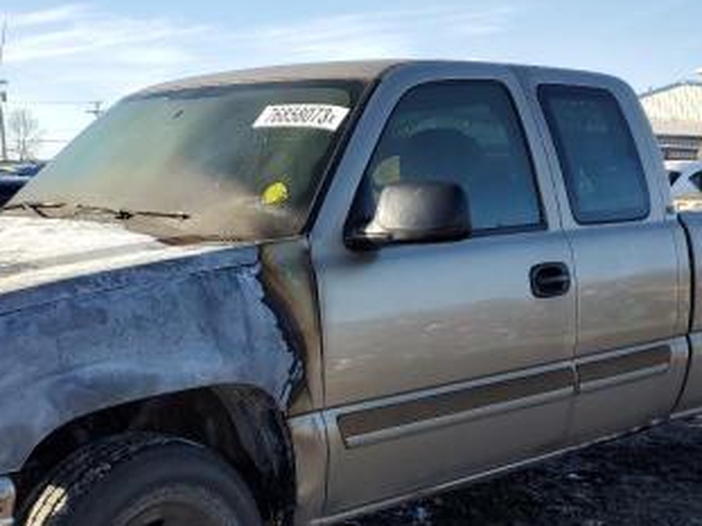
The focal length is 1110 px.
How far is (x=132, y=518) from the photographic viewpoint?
2.97 meters

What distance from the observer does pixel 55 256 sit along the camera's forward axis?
3.30 meters

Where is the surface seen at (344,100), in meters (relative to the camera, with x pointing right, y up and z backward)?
(-0.03, 0.56, -3.92)

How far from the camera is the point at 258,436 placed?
3409 millimetres

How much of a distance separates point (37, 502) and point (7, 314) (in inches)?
20.0

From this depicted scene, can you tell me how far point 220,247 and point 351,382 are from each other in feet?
2.00

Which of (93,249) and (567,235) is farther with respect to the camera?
(567,235)

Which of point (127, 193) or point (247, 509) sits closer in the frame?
point (247, 509)

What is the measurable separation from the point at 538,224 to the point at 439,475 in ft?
3.40

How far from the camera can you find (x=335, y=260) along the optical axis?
3526mm

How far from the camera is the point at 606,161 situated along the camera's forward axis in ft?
15.8

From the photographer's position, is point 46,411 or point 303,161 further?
point 303,161

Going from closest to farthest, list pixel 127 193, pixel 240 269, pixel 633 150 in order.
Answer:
pixel 240 269
pixel 127 193
pixel 633 150

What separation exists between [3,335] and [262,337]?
0.82 meters

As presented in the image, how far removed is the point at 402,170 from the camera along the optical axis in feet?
13.0

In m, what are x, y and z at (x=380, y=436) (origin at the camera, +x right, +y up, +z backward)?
(0.10, -0.57, -3.65)

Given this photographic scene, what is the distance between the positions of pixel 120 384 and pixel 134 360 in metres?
0.08

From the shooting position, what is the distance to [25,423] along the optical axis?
278 centimetres

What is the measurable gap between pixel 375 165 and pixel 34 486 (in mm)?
1601

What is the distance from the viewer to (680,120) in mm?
53090

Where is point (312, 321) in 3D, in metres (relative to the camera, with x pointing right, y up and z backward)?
(-0.12, -0.18, -3.43)

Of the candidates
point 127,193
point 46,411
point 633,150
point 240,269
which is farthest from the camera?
point 633,150

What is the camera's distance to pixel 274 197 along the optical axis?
12.0 feet
